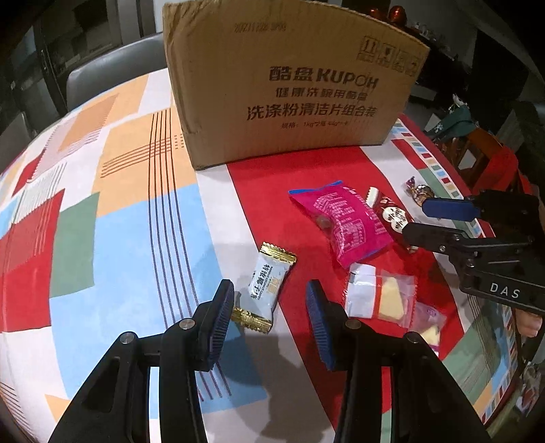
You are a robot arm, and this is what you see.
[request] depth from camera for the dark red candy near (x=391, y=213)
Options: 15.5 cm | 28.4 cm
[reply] 15.5 cm
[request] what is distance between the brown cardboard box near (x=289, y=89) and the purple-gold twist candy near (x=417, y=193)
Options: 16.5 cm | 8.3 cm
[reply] 16.5 cm
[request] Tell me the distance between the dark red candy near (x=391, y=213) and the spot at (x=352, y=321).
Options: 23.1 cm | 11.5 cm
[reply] 11.5 cm
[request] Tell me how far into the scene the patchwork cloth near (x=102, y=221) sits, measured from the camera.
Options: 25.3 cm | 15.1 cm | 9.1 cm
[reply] 15.1 cm
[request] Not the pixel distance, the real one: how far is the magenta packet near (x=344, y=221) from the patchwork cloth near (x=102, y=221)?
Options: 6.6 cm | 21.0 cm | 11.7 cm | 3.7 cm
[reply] 21.0 cm
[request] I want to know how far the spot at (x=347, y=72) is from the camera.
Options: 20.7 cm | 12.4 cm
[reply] 12.4 cm
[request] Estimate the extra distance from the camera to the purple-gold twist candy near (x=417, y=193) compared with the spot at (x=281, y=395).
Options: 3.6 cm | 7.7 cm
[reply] 7.7 cm
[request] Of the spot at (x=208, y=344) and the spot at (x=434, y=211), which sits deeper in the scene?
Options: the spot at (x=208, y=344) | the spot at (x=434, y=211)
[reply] the spot at (x=434, y=211)
